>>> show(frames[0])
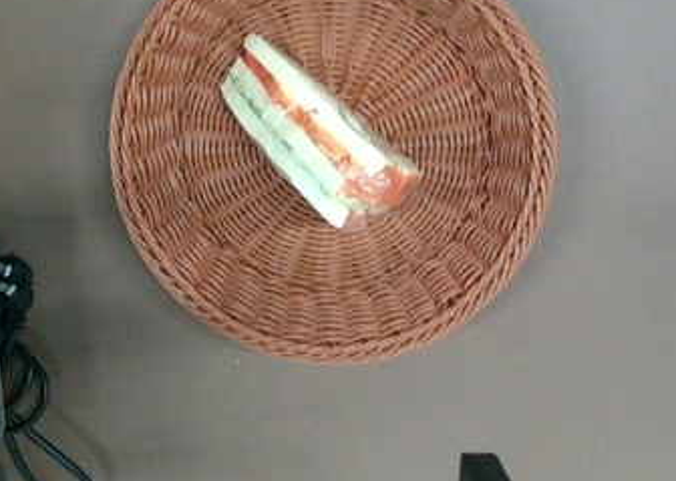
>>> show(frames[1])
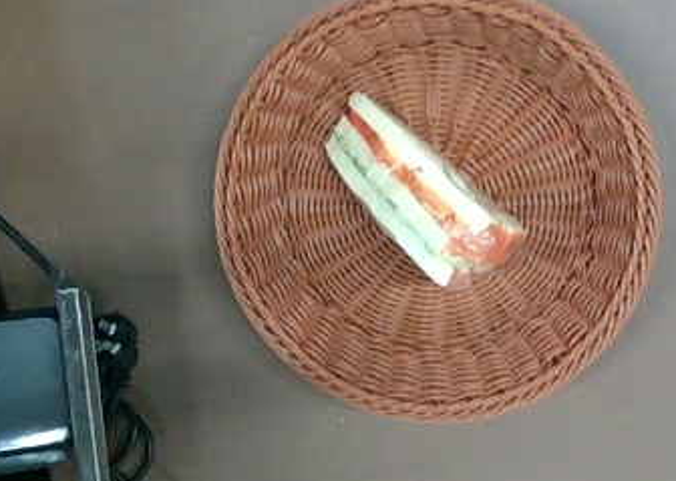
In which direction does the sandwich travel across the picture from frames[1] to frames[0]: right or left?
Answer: left
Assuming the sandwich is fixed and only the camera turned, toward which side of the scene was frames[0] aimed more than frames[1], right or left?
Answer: right
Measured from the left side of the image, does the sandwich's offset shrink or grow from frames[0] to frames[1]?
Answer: grow
